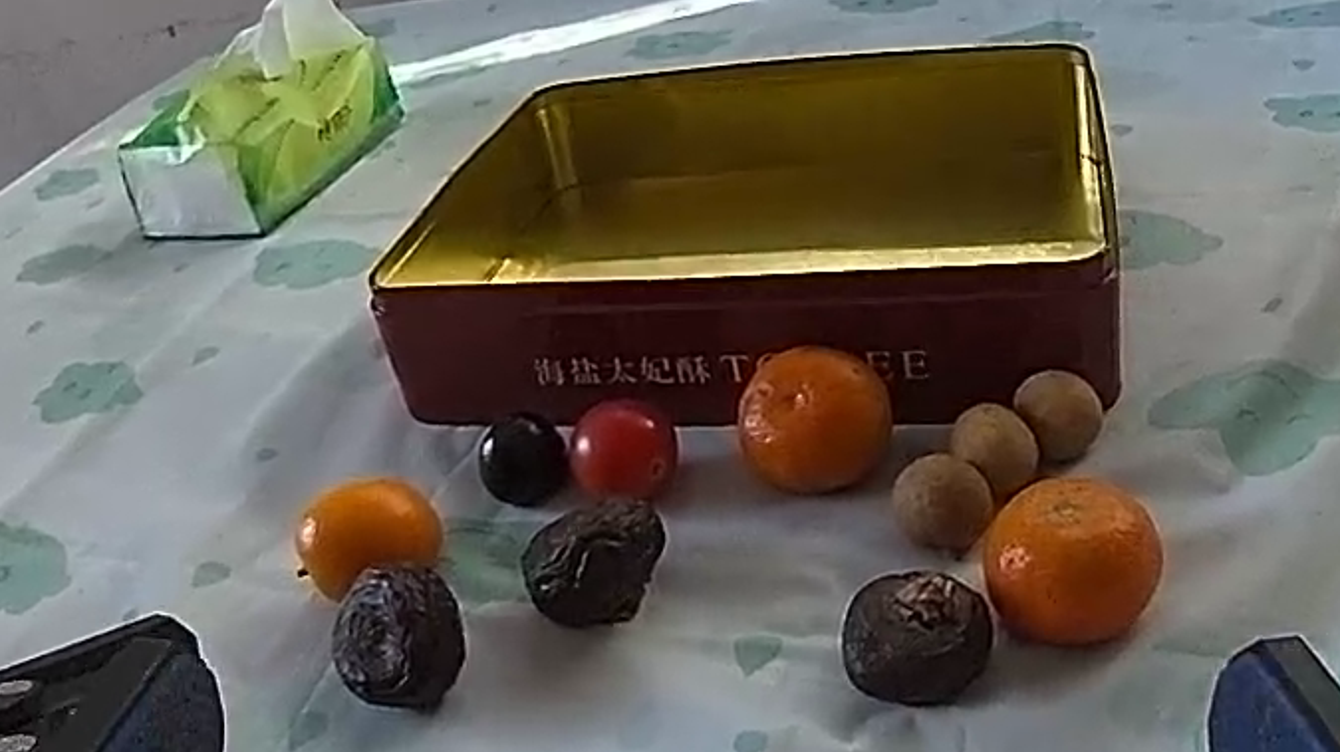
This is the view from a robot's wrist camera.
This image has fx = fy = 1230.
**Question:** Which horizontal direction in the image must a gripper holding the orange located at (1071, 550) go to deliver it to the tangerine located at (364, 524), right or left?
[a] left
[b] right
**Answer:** [a] left

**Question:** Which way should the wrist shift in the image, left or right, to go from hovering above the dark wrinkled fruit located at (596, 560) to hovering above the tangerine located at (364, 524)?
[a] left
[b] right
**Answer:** [a] left

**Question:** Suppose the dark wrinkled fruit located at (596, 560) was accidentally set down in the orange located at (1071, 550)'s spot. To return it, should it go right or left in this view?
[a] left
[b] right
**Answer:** [a] left

